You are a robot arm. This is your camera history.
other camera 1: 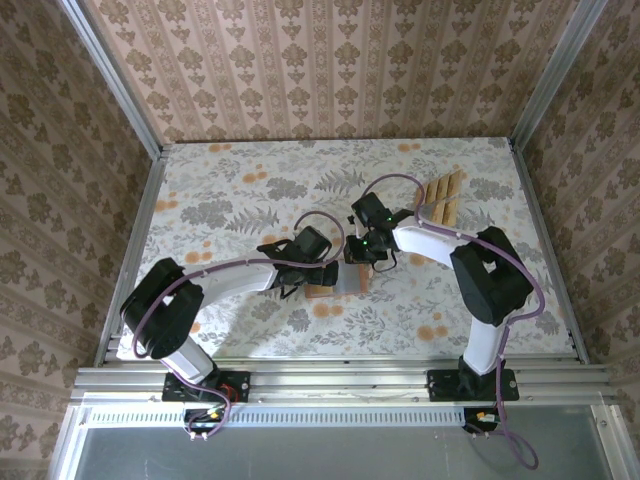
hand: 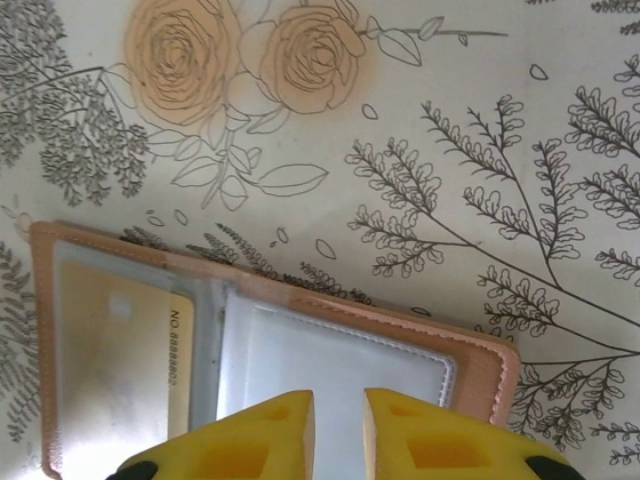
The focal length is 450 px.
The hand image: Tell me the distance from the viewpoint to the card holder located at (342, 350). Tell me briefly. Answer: About 0.115 metres from the camera.
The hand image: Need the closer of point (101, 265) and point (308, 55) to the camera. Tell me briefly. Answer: Going with point (308, 55).
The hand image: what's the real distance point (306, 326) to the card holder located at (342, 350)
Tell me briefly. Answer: Somewhere around 0.011 metres.
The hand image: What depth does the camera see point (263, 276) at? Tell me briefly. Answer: The camera is 0.128 metres from point (263, 276).
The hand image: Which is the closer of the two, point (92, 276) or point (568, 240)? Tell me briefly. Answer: It looks like point (568, 240) is nearer.
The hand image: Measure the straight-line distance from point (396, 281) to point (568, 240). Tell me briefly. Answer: 0.041 metres
